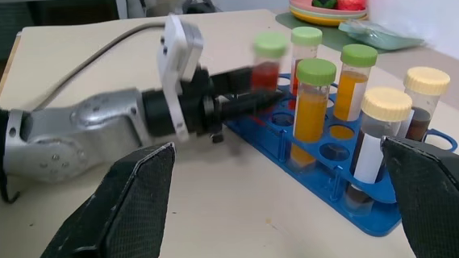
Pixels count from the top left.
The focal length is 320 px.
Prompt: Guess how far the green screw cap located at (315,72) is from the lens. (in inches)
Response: Around 10.7 in.

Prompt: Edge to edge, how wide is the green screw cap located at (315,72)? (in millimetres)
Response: Around 33 mm.

